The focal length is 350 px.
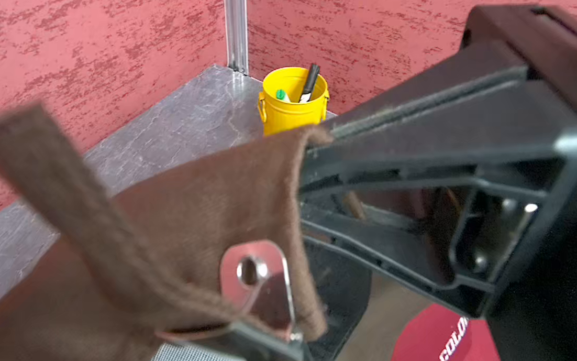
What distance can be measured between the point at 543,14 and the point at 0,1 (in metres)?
0.505

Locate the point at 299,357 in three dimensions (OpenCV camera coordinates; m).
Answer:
(0.002, 0.034, 0.077)

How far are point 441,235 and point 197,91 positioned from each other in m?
0.642

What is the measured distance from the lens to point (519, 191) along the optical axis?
0.082 metres

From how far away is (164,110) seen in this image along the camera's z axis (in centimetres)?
64.1

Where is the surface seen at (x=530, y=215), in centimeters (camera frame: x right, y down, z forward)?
(5.7, 0.7, 8.6)

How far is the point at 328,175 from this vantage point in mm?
93

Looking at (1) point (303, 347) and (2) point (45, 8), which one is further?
(2) point (45, 8)

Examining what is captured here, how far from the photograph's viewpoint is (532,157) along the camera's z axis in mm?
79

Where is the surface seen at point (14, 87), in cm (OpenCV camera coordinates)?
(-34.6, -11.1, 42.8)

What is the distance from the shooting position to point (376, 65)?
63.4cm

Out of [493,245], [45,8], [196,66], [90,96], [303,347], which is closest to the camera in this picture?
[303,347]

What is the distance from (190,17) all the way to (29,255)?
1.446 ft

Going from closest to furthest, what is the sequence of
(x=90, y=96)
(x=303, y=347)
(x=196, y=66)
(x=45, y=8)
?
(x=303, y=347), (x=45, y=8), (x=90, y=96), (x=196, y=66)

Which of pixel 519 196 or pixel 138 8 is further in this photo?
pixel 138 8

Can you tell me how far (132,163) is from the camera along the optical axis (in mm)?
552

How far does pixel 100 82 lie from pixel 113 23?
0.086 metres

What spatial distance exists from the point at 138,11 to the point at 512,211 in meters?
0.590

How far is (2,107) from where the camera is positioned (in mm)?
427

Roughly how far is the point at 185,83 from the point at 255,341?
2.263 feet

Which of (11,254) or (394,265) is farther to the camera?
(11,254)

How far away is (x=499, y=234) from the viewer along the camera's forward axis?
0.315 ft

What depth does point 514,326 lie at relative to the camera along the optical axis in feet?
0.344
